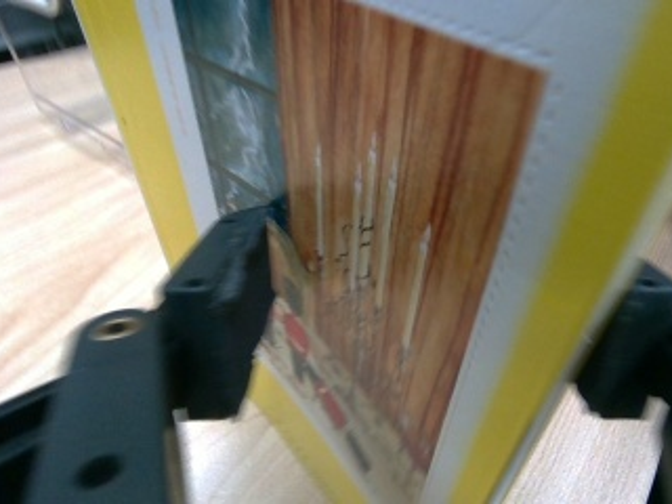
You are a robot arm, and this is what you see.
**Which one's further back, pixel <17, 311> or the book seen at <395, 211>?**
Pixel <17, 311>

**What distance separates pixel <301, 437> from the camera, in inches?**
6.2 inches

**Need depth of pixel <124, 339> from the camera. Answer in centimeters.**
7.0 centimeters

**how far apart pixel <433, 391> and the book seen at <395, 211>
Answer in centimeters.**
3.4 centimeters

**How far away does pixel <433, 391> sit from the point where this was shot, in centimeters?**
8.0 centimeters

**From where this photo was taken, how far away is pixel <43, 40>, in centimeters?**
31.2 centimeters

